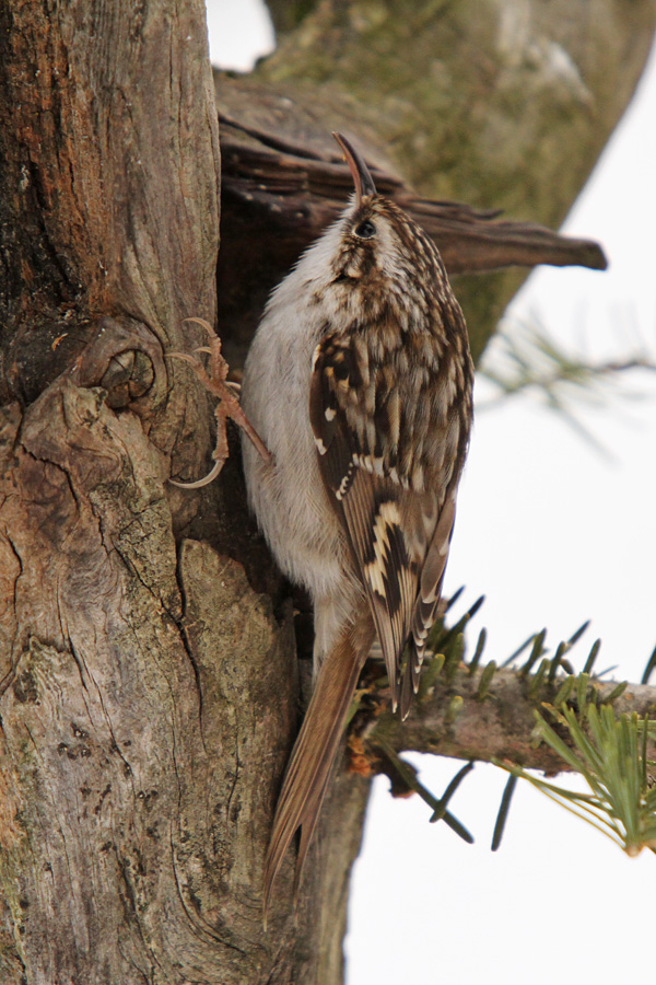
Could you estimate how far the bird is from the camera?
23.1 cm
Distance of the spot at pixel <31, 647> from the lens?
19.4 cm
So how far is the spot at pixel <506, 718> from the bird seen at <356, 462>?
4.8 cm
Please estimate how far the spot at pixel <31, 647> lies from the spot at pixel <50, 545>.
1.4 cm
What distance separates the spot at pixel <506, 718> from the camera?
21.6 cm
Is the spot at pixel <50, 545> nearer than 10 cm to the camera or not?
no
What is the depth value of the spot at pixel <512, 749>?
21.6 cm
